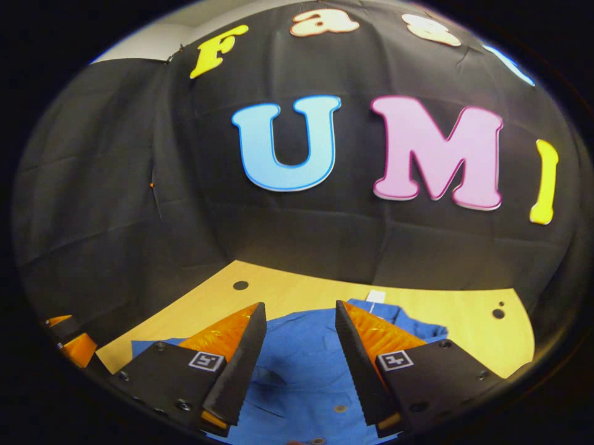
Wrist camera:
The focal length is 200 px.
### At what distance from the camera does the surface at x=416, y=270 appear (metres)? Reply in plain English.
Roughly 0.513 m.

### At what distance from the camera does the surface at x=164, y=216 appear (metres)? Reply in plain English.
Roughly 0.675 m.

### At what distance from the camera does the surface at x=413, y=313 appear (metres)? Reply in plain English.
Roughly 0.427 m.

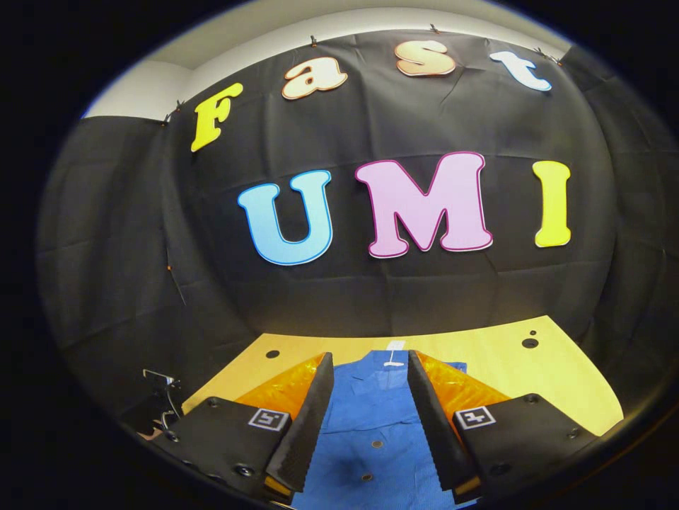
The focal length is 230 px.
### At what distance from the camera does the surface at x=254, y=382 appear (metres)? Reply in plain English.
Roughly 0.569 m.

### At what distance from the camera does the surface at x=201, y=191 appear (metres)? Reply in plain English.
Roughly 0.747 m.

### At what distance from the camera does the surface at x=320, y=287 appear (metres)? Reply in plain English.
Roughly 0.746 m.

